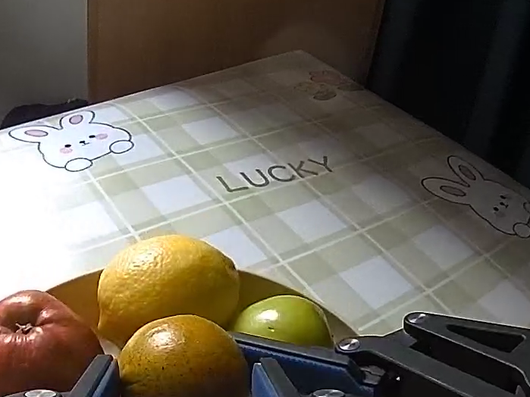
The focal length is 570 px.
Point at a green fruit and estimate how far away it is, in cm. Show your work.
Position in the image: (282, 320)
Edges: (243, 309), (329, 327)
Span in pixels = sqrt((329 - 243)**2 + (327 - 309)**2) = 88 px
Real span ~ 3.7 cm
Depth = focal length * real span / span in pixels = 570 * 3.7 / 88 = 24.0 cm
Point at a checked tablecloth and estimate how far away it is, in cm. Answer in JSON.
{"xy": [270, 178], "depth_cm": 39.0}
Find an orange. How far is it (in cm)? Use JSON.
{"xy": [183, 369], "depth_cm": 14.6}
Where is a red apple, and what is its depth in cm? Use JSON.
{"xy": [27, 353], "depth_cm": 19.2}
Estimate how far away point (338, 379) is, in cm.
16.2
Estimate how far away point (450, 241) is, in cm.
35.0
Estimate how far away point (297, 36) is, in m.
0.580
